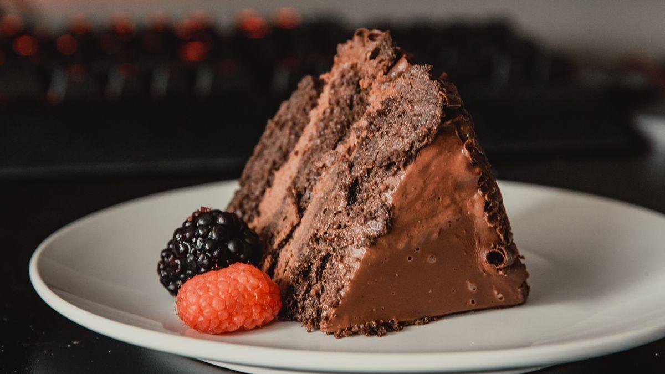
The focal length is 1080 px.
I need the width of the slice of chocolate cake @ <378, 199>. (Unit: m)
about 0.067 meters
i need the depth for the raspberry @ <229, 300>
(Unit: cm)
about 25.9 centimeters
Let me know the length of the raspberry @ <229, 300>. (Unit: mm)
about 25 millimeters
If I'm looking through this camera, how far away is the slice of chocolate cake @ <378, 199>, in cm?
about 26.8 centimeters
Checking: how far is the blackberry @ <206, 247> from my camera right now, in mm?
about 282 millimeters
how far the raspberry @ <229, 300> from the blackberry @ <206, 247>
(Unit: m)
about 0.027 meters
